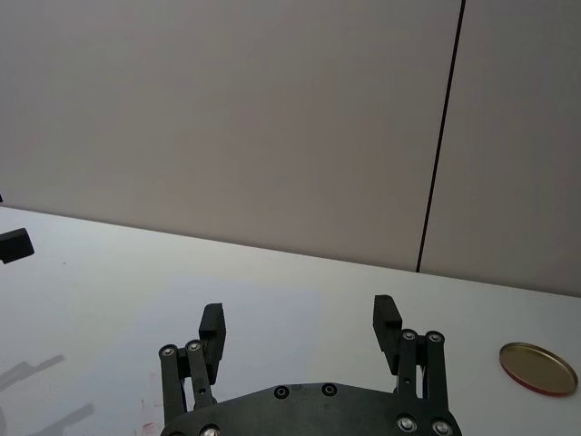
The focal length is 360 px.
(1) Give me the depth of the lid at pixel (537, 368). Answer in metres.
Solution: Approximately 0.373m.
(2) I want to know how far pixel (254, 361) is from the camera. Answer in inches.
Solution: I'd estimate 14.7in.
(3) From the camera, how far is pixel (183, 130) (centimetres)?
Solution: 55.8cm.
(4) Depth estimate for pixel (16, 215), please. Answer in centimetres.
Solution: Its depth is about 67.9cm.
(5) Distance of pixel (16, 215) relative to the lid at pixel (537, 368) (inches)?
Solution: Close to 33.8in.
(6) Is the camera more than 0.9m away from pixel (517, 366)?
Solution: No.
